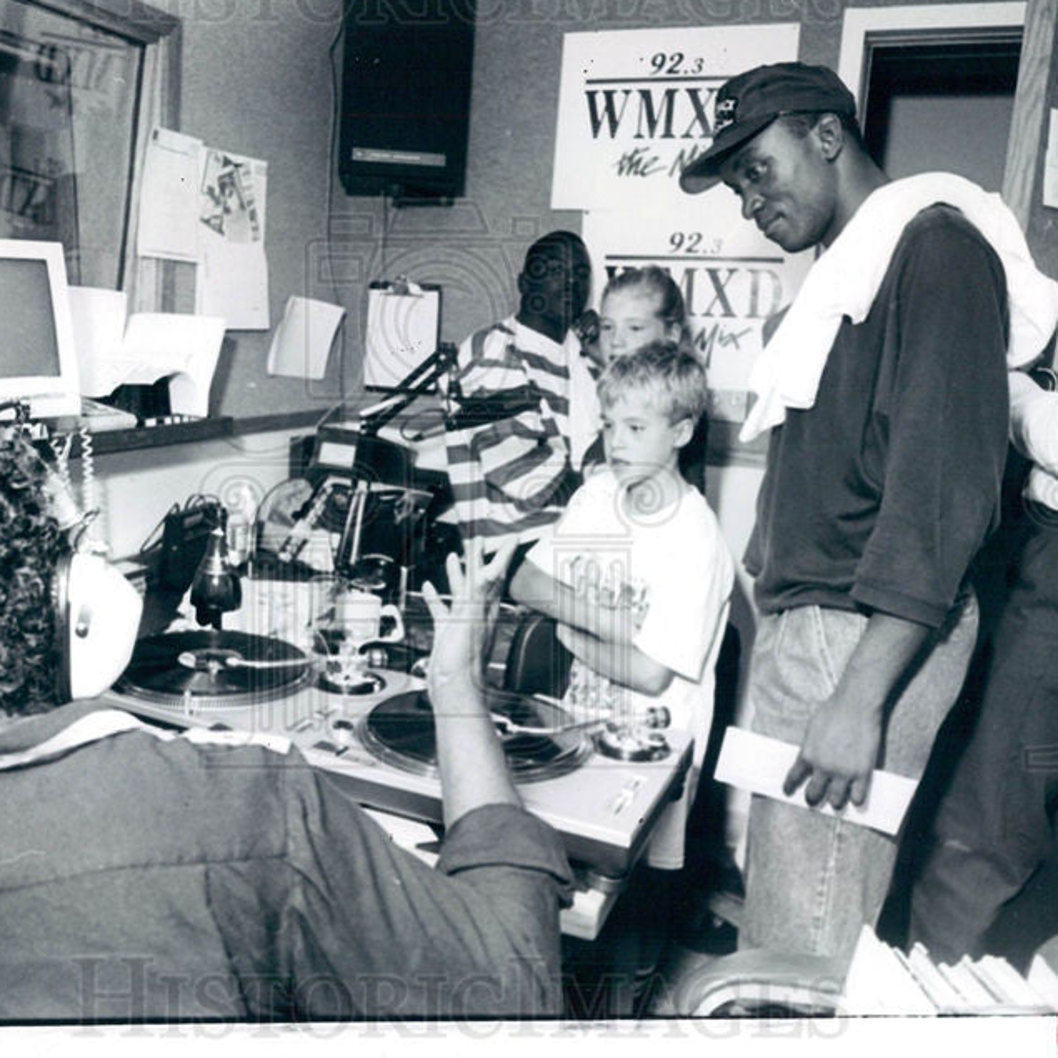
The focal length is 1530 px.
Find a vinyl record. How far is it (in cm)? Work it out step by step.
Position in the image: (520, 750)
Opposite edges: (360, 728), (588, 743)
Size in pixels = √((588 - 360)² + (743 - 728)²) = 228 px
Actual size ≈ 31.9 cm
Distance from the camera = focal length · actual size / size in pixels = 1530 · 31.9 / 228 = 214.1 cm
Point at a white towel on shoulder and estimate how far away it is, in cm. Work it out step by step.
Position in the image: (863, 279)
Opposite edges: (753, 365), (1017, 225)
Size in pixels = √((1017 - 753)² + (365 - 225)²) = 299 px
Actual size ≈ 40.5 cm
Distance from the camera = focal length · actual size / size in pixels = 1530 · 40.5 / 299 = 207.2 cm
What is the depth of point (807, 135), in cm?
207.6
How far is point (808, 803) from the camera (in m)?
2.136
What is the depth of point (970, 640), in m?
2.099
